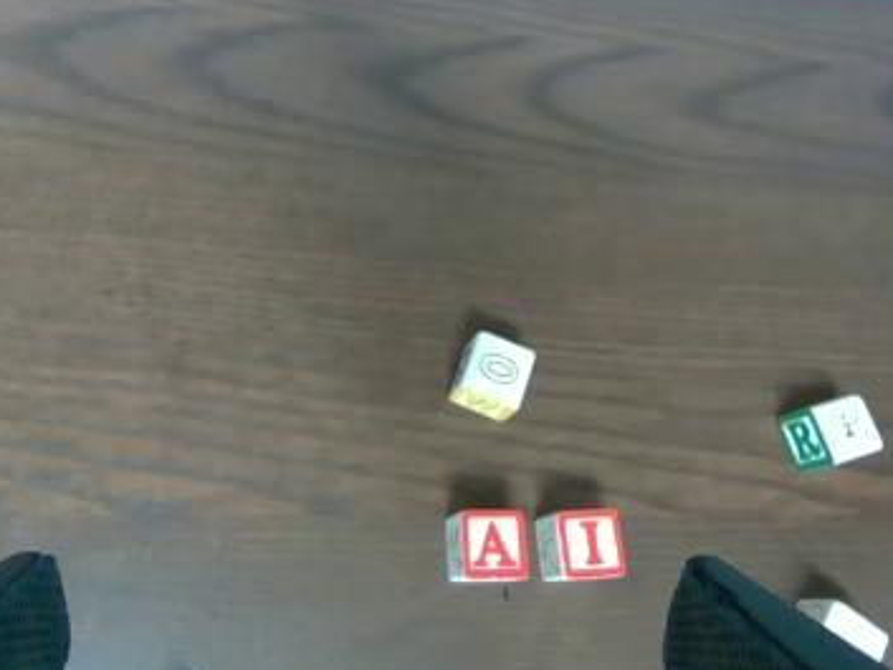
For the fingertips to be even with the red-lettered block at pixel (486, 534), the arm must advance 8.4 inches.
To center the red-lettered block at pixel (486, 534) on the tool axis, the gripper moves 2.2 inches right and 7.1 inches down.
